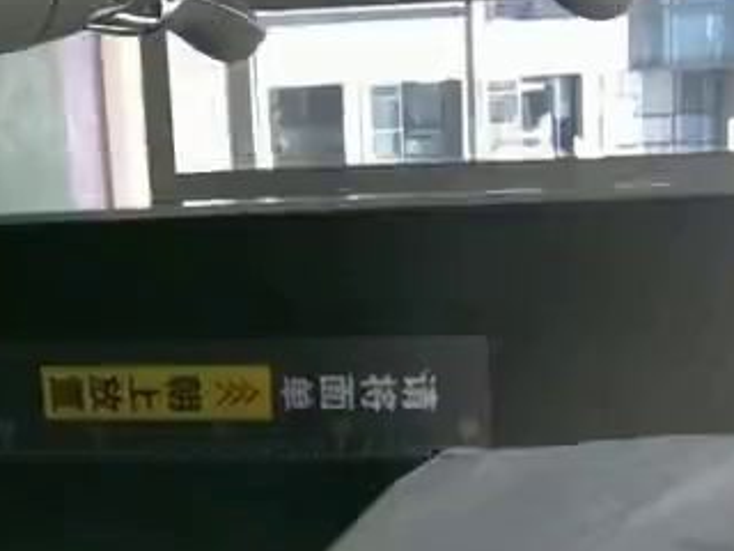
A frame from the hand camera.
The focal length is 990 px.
The image puts pixel (391, 340) at a depth of 14 inches.
From the viewpoint of this photo, pixel (95, 370) is 15 inches away.
The distance between the lens and pixel (480, 384) is 14 inches.
The actual distance between pixel (391, 340) and pixel (14, 414) is close to 6 inches.
Along the camera's viewing axis, pixel (120, 474) is 15 inches out.
Measured in 3D, the distance from pixel (487, 262) to pixel (120, 474) is 6 inches.
By my estimate, pixel (14, 414) is 15 inches from the camera.
